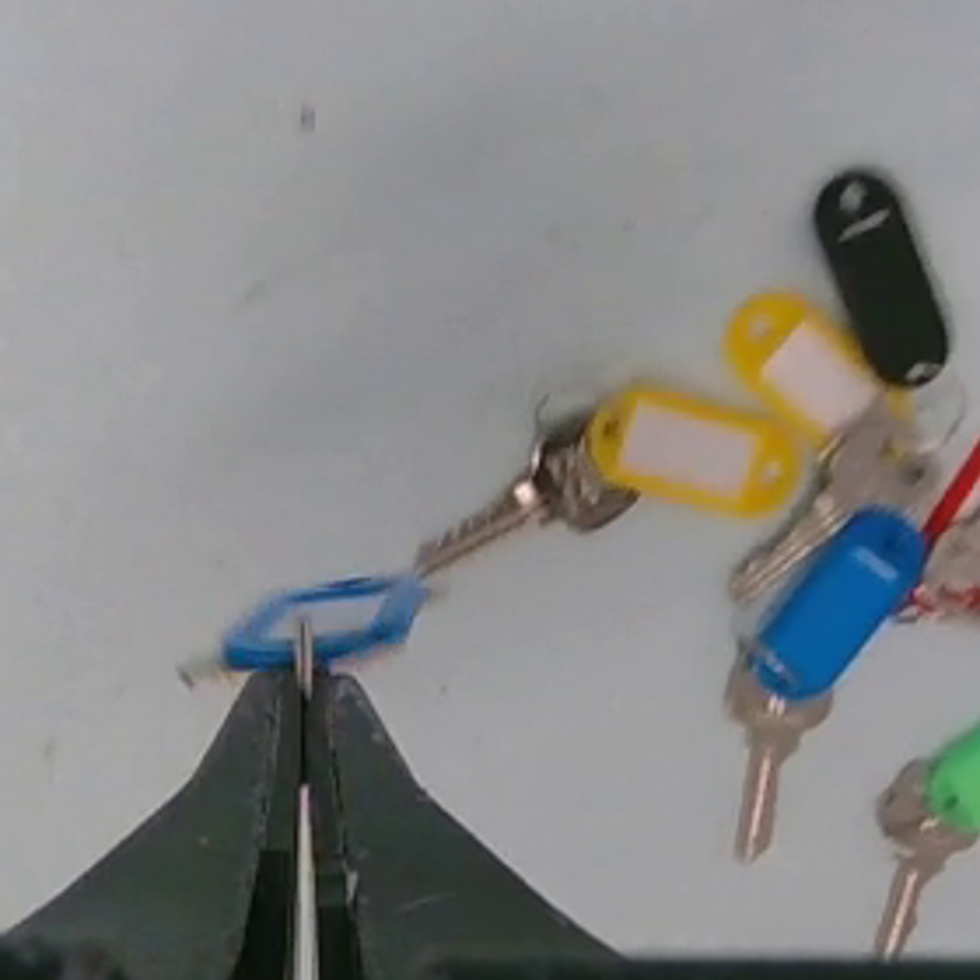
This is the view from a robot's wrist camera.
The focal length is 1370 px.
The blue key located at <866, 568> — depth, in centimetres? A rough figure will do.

30

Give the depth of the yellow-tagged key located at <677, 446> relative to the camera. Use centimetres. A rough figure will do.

30

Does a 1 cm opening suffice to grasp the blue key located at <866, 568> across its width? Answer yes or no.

no

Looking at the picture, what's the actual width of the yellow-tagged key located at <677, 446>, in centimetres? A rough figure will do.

2

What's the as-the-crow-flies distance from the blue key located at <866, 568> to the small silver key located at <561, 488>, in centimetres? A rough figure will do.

7

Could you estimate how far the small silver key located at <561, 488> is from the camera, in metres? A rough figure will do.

0.30

